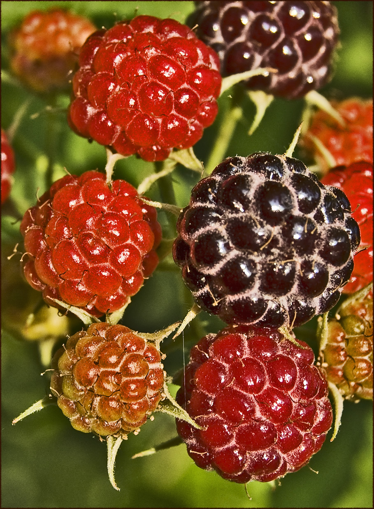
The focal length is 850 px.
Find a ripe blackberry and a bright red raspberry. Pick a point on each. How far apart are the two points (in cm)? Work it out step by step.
Ripe blackberry: pixel (266, 242), depth: about 6.3 cm
Bright red raspberry: pixel (253, 404), depth: about 6.7 cm
Gap in the image plane: about 1.3 cm
Depth gap = 6.7 - 6.3 = 0.4 cm
Distance = sqrt(gap in the image plane^2 + depth gap^2) = sqrt(1.3^2 + 0.4^2) = 1.4 cm
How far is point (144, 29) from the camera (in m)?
0.072
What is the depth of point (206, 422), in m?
0.068
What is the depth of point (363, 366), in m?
0.075
